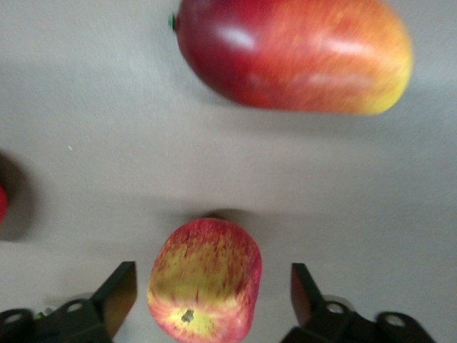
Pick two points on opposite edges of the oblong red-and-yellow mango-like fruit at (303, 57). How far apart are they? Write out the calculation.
Actual span ≈ 11.3 cm
Opposite edges: (184, 57), (412, 57)
Span in the image = 412 - 184 = 228 px
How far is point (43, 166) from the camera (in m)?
0.204
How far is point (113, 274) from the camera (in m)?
0.137
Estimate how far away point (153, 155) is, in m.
0.197
